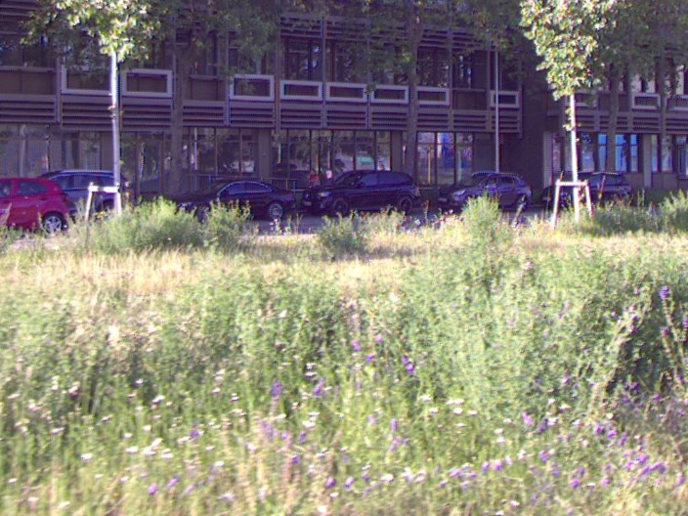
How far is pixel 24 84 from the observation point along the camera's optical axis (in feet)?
124

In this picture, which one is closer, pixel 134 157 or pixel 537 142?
pixel 134 157

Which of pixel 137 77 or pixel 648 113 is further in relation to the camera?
pixel 648 113

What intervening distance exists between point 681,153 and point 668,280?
2063 inches

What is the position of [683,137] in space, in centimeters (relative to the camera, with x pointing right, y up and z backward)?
(1923, 665, -5557)

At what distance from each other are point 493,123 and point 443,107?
6.56 meters

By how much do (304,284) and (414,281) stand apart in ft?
2.26

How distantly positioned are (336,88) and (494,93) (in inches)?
392

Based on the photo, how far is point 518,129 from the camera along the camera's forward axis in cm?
5091

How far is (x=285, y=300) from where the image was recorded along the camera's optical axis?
230 inches

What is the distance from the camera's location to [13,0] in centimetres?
3618

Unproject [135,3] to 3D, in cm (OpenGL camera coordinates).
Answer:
(-312, 362, -1387)

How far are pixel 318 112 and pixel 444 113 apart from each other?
24.5ft

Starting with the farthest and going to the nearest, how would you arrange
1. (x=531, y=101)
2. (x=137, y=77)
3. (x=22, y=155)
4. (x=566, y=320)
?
(x=531, y=101)
(x=22, y=155)
(x=137, y=77)
(x=566, y=320)

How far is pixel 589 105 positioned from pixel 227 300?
156 feet

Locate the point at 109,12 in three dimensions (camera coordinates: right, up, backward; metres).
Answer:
(-3.57, 3.58, -14.18)

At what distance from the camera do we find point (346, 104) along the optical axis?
45.0 metres

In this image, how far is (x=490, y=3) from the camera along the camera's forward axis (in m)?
36.2

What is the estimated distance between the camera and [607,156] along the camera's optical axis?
45.7 m

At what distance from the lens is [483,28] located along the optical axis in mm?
39536

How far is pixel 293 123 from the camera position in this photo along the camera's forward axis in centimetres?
4552

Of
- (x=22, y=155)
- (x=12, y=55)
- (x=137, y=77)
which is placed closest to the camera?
(x=12, y=55)
